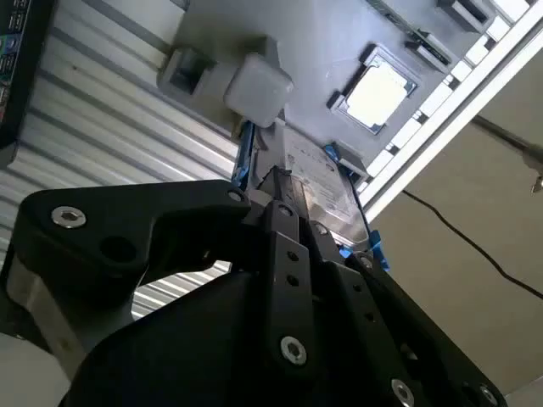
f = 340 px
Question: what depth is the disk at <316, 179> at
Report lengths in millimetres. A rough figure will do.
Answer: 253 millimetres

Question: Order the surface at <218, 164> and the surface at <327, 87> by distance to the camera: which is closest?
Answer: The surface at <327, 87>

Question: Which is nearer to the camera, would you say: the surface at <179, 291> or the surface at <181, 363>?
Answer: The surface at <181, 363>

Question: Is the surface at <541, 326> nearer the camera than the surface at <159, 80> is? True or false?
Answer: False

